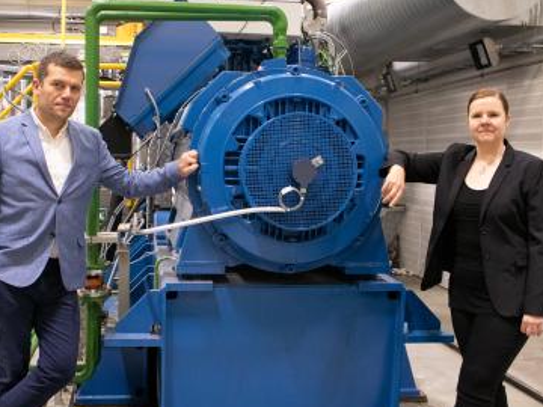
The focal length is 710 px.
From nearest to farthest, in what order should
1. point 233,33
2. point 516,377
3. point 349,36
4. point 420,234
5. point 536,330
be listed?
point 536,330
point 233,33
point 516,377
point 349,36
point 420,234

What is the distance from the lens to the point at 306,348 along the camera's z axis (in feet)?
9.40

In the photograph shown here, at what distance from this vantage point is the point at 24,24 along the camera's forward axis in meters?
8.17

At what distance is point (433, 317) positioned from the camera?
303 cm

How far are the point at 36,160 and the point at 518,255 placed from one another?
162 centimetres

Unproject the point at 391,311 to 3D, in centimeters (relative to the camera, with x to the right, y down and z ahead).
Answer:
(49, 44, 291)

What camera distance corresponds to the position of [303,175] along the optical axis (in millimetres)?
2612

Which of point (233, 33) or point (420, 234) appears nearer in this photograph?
point (233, 33)

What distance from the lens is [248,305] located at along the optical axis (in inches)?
110

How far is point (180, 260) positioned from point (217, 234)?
0.18 m

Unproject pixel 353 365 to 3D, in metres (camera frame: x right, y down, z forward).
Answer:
(0.34, 0.67, 2.90)

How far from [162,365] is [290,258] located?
0.66m

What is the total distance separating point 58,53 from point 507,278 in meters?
1.68

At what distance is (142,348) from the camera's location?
346 cm

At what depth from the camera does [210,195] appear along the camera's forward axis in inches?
104

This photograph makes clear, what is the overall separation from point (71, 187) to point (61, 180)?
5 cm

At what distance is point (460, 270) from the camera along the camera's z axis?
97.6 inches

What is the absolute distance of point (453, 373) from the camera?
4.39 meters

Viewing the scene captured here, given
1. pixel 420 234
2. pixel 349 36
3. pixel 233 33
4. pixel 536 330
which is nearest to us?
pixel 536 330

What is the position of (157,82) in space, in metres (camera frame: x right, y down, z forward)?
(-0.51, -0.54, 3.16)

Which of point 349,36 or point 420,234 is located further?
point 420,234

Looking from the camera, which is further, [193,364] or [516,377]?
[516,377]

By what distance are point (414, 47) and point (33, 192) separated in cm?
404
